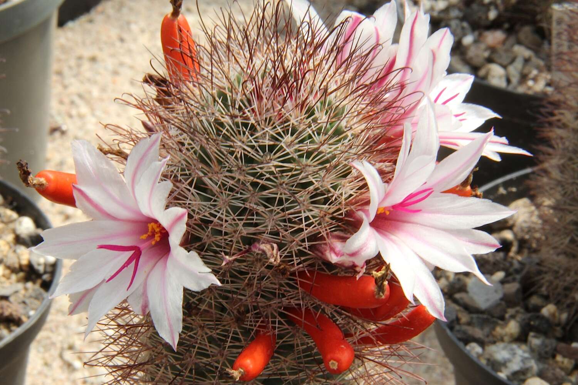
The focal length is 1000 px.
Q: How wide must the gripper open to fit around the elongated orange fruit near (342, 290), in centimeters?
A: 0.5 centimeters
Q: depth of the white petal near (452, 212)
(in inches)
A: 6.2 inches
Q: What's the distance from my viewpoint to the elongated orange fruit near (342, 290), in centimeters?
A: 16.0 centimeters
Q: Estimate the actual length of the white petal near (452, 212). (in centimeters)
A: 2.0 centimeters
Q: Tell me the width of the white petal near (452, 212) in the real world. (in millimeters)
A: 6 millimeters
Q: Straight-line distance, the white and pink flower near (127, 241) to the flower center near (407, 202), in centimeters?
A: 4.5 centimeters
